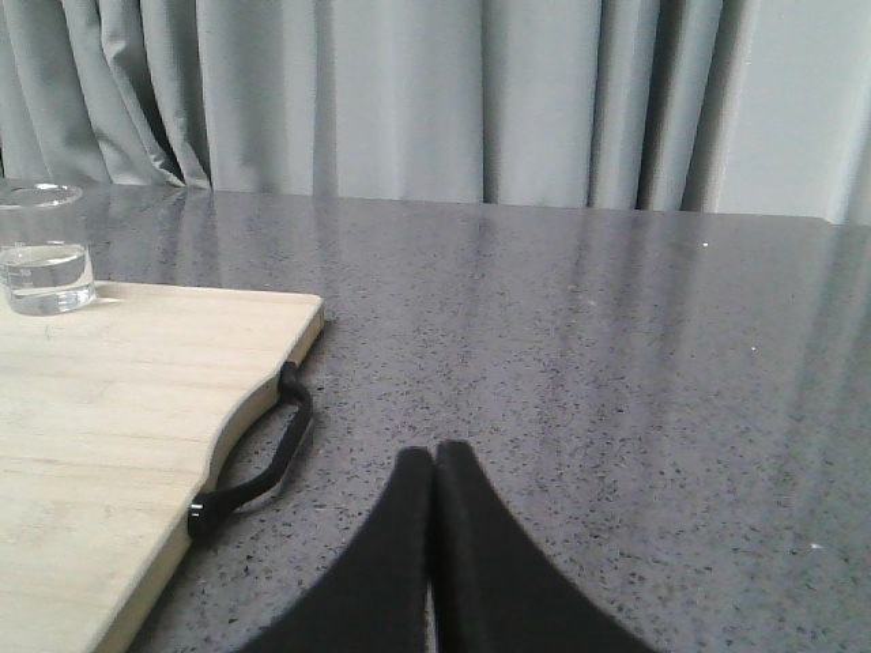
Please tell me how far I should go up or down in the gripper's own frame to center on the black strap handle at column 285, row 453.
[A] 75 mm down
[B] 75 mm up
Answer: A
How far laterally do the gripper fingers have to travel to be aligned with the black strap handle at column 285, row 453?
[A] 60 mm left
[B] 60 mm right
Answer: A
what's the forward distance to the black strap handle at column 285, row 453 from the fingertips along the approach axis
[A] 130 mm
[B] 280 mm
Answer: A
